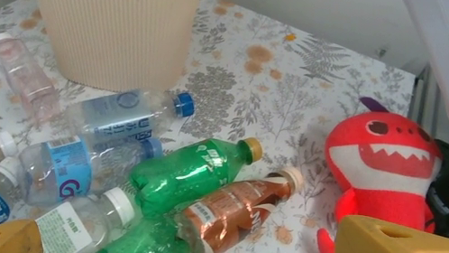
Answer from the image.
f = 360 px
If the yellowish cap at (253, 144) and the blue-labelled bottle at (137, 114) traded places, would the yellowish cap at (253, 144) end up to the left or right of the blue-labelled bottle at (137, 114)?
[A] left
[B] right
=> [A]
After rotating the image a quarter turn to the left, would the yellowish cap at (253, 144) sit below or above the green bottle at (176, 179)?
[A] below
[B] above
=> [B]
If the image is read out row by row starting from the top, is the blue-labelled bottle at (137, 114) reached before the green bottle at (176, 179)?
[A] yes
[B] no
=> [A]
